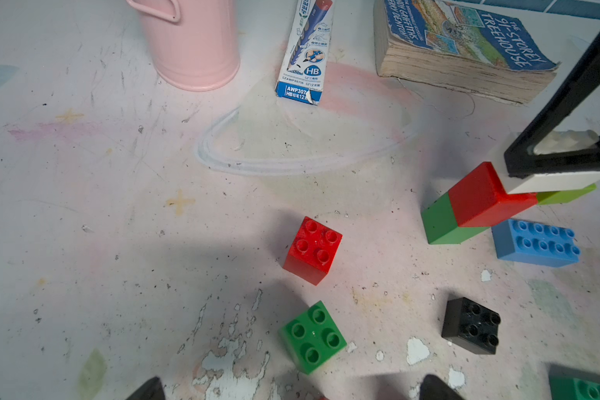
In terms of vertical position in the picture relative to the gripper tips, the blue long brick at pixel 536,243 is further up.
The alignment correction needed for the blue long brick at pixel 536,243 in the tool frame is 22 cm to the right and 3 cm down.
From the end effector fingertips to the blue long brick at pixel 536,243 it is 26 cm.
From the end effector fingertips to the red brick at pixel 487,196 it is 18 cm.
